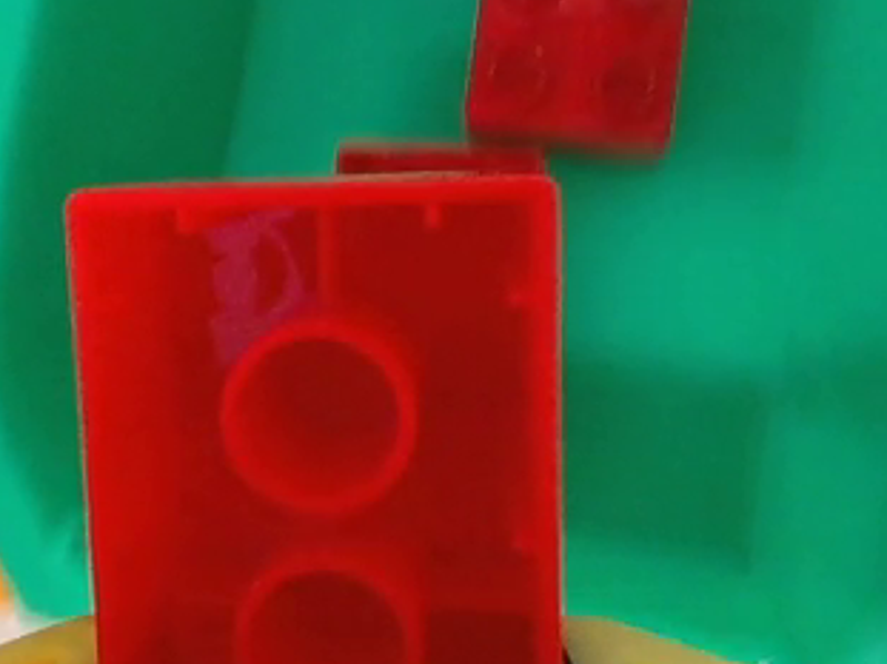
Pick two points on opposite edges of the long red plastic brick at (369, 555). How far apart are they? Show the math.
True size ~ 3.0 cm
Edges: (92, 560), (557, 552)
Size in the image = sqrt((557 - 92)**2 + (560 - 552)**2) = 465 px
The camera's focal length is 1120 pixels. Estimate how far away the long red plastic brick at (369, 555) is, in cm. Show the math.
Distance from the camera = focal length * true size / size in the image = 1120 * 3.0 / 465 = 7.2 cm
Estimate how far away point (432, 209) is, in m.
0.07
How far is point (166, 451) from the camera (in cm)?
7.3
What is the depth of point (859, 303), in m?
0.14
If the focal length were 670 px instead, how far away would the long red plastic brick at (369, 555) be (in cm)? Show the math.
Distance from the camera = focal length * true size / size in the image = 670 * 3.0 / 465 = 4.3 cm
